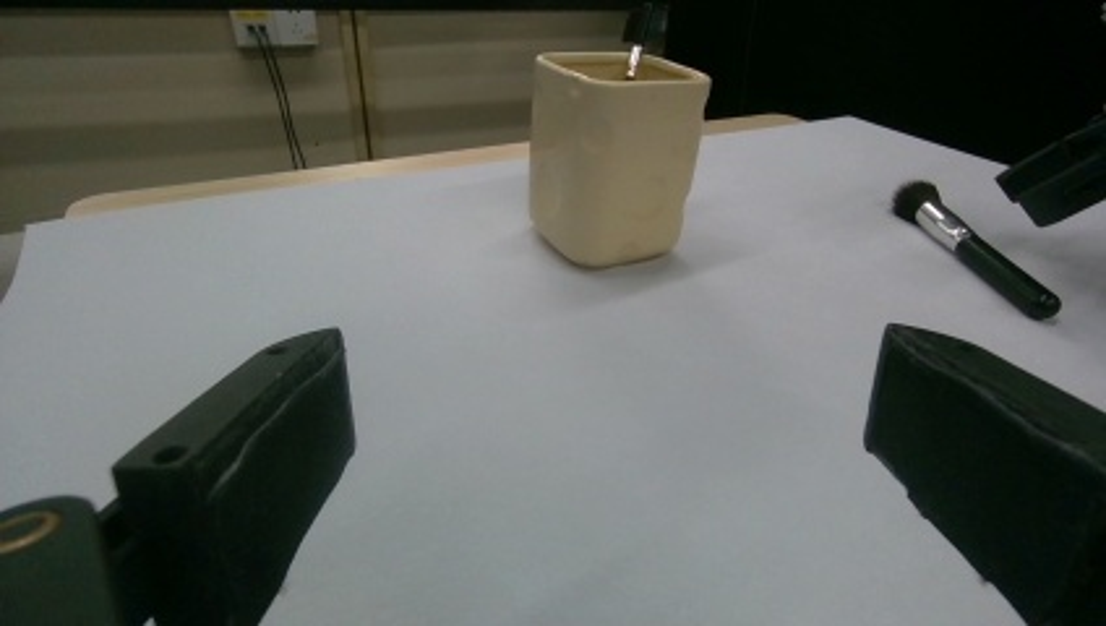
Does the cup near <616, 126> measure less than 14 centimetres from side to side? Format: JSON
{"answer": true}

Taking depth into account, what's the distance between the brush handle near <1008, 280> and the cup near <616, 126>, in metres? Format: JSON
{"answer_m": 0.262}

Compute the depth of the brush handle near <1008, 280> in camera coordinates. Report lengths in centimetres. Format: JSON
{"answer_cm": 34.2}

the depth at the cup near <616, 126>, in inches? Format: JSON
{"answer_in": 11.3}

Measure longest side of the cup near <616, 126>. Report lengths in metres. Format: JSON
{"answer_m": 0.136}

